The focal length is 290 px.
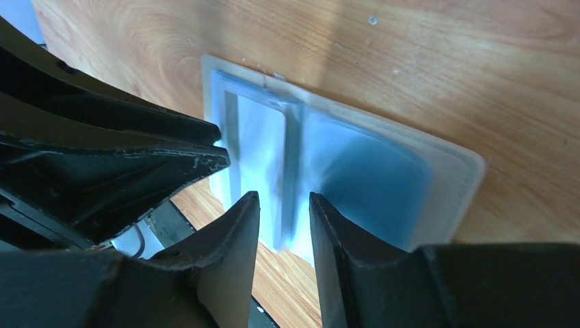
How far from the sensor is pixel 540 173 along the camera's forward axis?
0.275 feet

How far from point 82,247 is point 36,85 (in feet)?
0.252

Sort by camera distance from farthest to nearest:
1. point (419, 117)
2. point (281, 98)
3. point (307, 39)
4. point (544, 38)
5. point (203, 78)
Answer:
point (203, 78)
point (281, 98)
point (307, 39)
point (419, 117)
point (544, 38)

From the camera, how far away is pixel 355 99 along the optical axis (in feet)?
0.386

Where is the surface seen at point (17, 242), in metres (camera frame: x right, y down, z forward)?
(-0.117, 0.035, 0.126)

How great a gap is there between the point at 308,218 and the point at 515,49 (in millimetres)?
117

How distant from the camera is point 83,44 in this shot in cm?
34.7

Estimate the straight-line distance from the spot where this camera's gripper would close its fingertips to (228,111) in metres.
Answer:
0.063

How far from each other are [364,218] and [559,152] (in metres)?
0.074

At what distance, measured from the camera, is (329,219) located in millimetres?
102

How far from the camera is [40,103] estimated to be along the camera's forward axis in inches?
4.82

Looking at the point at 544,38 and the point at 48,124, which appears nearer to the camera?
the point at 544,38

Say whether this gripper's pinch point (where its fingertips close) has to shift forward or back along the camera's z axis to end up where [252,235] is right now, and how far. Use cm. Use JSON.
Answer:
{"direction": "back", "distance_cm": 2.8}

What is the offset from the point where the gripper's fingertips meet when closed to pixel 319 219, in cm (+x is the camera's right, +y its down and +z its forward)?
(1.9, 0.4, -3.6)

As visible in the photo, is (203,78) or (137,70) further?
(137,70)

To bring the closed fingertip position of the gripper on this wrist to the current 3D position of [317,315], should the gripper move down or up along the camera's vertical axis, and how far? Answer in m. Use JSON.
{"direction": "down", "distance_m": 0.088}

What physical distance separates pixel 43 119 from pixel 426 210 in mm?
146

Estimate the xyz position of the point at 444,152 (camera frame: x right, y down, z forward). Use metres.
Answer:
(0.054, -0.003, 0.100)

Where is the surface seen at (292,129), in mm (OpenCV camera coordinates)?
(3, -16, 144)

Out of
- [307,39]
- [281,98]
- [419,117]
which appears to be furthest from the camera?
[281,98]

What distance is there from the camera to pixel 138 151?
12.8 cm

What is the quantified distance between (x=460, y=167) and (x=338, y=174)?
0.051 metres

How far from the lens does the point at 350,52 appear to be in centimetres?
11.1

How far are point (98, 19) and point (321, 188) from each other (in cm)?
28.7

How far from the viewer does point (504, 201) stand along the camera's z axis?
0.093m

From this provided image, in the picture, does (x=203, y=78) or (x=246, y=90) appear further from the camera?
(x=203, y=78)

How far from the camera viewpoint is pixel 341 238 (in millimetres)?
85
